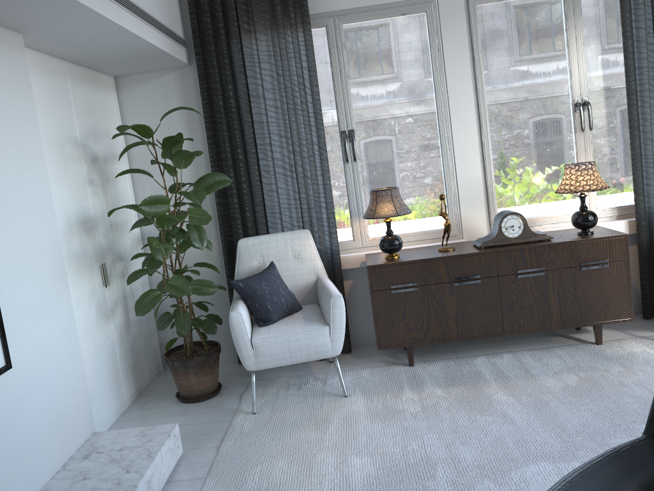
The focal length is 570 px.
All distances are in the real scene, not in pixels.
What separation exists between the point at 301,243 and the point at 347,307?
596 mm

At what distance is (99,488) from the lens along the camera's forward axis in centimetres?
204

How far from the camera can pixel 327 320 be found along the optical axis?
2.89m

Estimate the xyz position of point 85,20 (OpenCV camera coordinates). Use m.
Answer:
(-0.97, -0.81, 2.28)

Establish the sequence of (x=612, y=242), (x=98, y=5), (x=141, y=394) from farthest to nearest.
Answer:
1. (x=141, y=394)
2. (x=612, y=242)
3. (x=98, y=5)

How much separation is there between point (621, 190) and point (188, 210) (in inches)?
102

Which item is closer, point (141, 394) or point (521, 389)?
point (521, 389)

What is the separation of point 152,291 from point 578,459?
205cm

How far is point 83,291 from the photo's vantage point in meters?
2.80

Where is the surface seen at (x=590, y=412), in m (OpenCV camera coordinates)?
(1.12, 0.80, 2.40)

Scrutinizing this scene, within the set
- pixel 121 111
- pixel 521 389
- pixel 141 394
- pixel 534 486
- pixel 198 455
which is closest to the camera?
pixel 534 486

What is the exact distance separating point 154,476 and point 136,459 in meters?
0.10

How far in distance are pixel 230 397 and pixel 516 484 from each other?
5.35ft

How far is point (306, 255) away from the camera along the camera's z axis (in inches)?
131

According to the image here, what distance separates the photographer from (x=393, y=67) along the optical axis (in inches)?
136

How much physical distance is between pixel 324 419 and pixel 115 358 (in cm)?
120

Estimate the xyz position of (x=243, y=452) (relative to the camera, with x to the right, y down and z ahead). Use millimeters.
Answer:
(-362, 998, 2456)

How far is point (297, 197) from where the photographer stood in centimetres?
341

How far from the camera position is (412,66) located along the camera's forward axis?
3.46 m

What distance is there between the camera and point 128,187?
11.5ft

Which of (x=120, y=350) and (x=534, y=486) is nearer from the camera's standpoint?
(x=534, y=486)

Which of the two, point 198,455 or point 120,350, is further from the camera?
point 120,350

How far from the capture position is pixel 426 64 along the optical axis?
3453 millimetres
